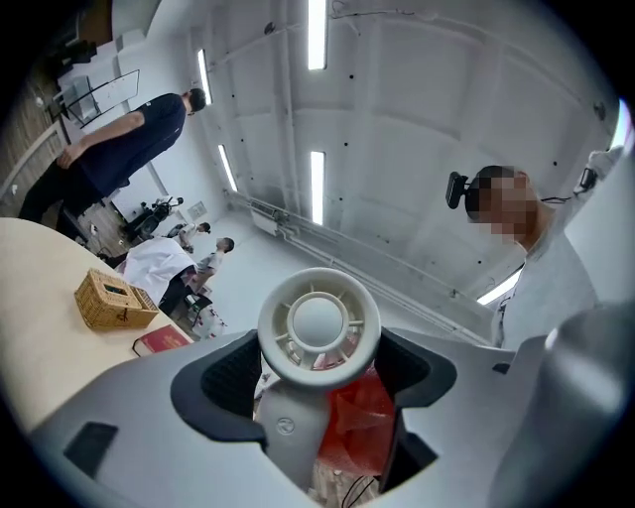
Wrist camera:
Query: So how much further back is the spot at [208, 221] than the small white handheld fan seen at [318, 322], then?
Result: approximately 4.20 m
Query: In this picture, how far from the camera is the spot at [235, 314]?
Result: approximately 2.74 m
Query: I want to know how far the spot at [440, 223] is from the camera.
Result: approximately 2.15 m
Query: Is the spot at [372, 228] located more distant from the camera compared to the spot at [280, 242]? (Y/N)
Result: N
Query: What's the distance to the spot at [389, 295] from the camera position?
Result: approximately 2.65 m
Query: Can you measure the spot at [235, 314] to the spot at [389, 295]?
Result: approximately 3.06 m
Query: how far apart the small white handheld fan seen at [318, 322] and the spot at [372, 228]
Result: approximately 3.26 m
